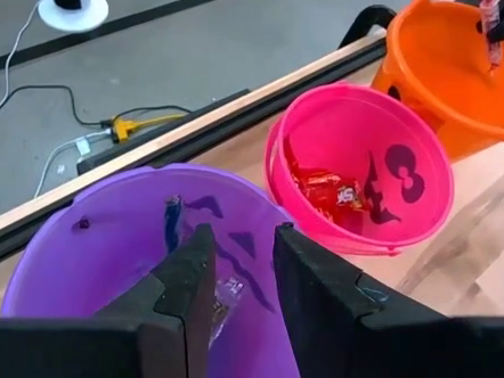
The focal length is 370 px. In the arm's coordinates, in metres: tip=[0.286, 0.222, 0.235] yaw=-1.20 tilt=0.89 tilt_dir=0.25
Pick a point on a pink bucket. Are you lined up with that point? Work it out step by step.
Pink bucket: pixel (362, 138)
Going straight down, the gripper lands at: (184, 339)
Gap right in the picture: about 0.161 m
Gap up in the picture: about 0.176 m
Picture right, in the arm's axes = (cos(yaw), sin(yaw)) = (cos(-1.20), sin(-1.20)) = (0.362, -0.932)
Picture up, in the arm's axes = (-sin(yaw), cos(yaw)) = (0.932, 0.362)
Move = gap right * picture right + gap up * picture up = 0.161 * (0.362, -0.932) + 0.176 * (0.932, 0.362) = (0.222, -0.086) m
New position = tip + move = (0.286, 0.222) + (0.222, -0.086) = (0.508, 0.136) m
Length of the move = sqrt(0.222^2 + (-0.086)^2) = 0.238 m
Lined up (within 0.02 m)? 0.238 >= 0.02, so no
